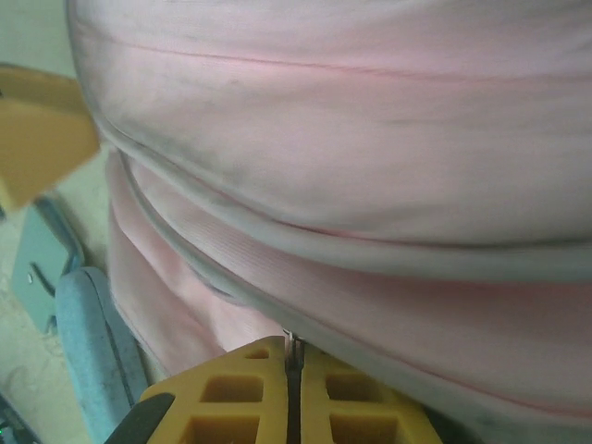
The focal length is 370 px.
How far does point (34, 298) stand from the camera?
12.11 inches

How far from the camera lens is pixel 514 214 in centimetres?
7.1

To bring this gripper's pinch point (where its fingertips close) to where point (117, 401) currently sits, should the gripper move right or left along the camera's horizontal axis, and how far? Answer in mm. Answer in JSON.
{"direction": "left", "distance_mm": 117}

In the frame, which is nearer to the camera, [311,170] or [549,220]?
[549,220]

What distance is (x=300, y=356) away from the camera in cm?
7.9

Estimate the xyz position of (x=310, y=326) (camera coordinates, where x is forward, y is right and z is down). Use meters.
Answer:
(0.080, 0.004, 0.023)

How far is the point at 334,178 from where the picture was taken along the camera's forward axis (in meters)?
0.086

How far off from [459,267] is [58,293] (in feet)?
0.937

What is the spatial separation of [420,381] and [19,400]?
531 mm

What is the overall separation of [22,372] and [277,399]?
1.569 ft

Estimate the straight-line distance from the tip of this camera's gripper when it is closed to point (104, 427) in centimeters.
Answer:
21.9

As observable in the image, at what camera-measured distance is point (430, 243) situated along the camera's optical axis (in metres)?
0.076

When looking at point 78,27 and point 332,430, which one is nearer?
point 332,430

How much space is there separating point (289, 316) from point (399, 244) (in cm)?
2.9

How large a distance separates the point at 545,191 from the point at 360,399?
54 mm

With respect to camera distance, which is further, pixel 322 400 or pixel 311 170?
pixel 311 170

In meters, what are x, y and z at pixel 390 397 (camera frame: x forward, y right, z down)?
(0.063, 0.017, 0.031)

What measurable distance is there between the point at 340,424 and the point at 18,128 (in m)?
0.129

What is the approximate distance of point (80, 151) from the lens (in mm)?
135

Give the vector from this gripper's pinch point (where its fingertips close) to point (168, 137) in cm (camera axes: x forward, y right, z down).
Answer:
(2.7, -4.2, -6.1)

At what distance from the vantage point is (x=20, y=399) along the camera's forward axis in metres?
0.422

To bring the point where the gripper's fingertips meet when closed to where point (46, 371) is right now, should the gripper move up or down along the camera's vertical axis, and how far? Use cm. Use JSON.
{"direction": "down", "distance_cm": 12.1}

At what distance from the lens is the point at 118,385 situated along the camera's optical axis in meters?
0.242

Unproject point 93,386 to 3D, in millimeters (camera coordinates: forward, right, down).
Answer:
(239, -132, 110)

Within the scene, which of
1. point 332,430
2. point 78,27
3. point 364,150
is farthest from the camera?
point 78,27

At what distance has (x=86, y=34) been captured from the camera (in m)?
0.153

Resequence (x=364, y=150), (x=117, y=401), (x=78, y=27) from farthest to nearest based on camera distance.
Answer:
(x=117, y=401) → (x=78, y=27) → (x=364, y=150)
